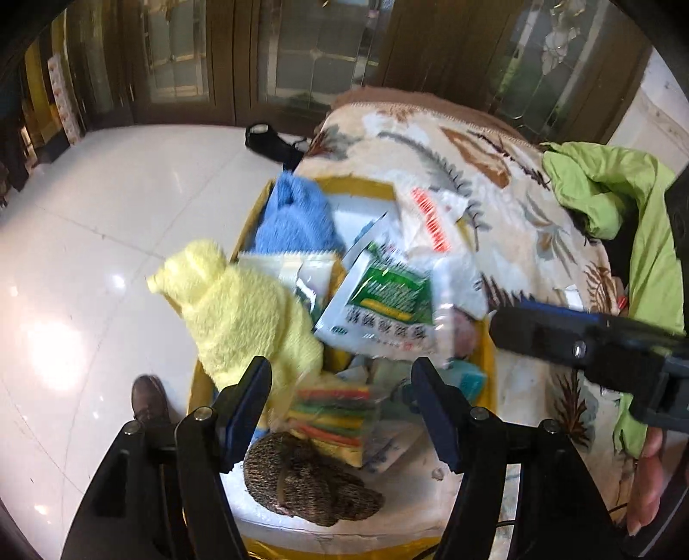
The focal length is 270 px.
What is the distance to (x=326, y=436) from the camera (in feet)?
0.418

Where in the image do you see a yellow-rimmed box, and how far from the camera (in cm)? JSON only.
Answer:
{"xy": [489, 358], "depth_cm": 16.1}

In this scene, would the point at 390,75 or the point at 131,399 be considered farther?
the point at 390,75

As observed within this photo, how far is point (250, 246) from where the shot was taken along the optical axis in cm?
19.0

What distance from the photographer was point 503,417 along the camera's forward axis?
19.1 cm

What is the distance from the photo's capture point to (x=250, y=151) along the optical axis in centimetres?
96.4

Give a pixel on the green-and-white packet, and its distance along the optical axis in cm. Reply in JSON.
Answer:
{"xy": [383, 308], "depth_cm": 15.1}

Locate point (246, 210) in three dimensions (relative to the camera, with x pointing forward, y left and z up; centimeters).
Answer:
(80.3, 31.1, 26.8)

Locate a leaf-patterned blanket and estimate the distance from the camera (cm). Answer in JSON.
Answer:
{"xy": [465, 142], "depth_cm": 38.5}

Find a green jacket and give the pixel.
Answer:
[612,190]

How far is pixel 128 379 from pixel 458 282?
740 millimetres

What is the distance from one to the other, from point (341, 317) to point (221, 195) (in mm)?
867

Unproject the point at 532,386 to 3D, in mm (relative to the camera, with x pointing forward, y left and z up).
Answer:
(207, -193, -95)

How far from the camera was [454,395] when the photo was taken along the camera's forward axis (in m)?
0.085

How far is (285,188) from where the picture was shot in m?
0.212

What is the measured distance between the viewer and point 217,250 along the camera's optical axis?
0.123 metres

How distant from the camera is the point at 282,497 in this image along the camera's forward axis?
0.112 metres

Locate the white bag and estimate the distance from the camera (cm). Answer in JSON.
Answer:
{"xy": [431, 220], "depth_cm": 18.5}

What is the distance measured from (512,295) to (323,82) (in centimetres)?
107.9

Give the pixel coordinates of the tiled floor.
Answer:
(108, 224)

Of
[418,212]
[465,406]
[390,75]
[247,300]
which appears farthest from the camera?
[390,75]

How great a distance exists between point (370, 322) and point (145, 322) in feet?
2.263

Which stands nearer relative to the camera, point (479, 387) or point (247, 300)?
point (247, 300)
